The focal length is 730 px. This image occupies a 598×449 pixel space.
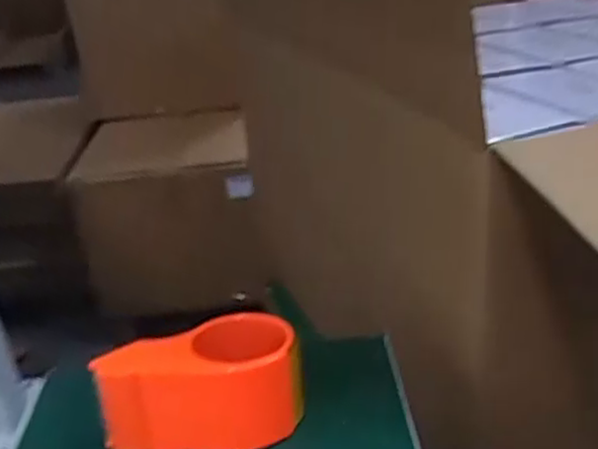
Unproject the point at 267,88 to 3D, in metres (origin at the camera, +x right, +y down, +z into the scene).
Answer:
(-0.045, -0.196, 1.080)

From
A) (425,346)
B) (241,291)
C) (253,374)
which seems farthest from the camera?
(241,291)

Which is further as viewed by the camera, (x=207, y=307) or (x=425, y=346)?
(x=207, y=307)

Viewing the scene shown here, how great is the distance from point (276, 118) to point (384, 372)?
63.2 centimetres

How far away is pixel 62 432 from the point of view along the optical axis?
0.52 meters

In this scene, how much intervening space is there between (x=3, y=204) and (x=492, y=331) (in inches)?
63.23

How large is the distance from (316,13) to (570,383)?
45.4 cm

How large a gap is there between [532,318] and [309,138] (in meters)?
0.62

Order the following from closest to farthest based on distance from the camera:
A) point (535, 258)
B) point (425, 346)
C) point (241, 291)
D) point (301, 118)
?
point (535, 258) → point (425, 346) → point (301, 118) → point (241, 291)

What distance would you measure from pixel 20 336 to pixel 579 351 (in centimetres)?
181.2

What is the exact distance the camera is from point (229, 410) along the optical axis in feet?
1.66

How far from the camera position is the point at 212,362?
0.50 m

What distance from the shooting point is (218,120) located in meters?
2.24

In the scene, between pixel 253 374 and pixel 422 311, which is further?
pixel 422 311

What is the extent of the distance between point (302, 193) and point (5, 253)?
1.04m

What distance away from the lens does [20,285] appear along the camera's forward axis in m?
2.06

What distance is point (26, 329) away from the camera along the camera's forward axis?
211.0 cm

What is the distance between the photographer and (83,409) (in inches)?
21.37

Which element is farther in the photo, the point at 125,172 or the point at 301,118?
the point at 125,172

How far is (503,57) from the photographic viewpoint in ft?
2.45

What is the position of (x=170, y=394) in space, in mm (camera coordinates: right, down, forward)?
(-89, 117, 501)

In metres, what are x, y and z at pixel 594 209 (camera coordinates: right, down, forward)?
(0.215, -0.011, 0.523)

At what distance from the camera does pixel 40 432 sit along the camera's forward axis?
20.08 inches
